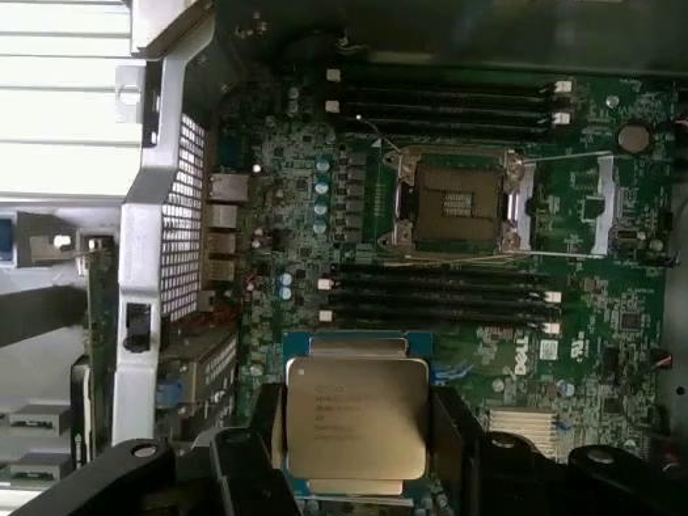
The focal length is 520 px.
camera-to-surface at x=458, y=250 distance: 35.5 centimeters
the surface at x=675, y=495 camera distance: 8.6 centimeters
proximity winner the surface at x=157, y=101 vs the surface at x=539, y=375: the surface at x=157, y=101
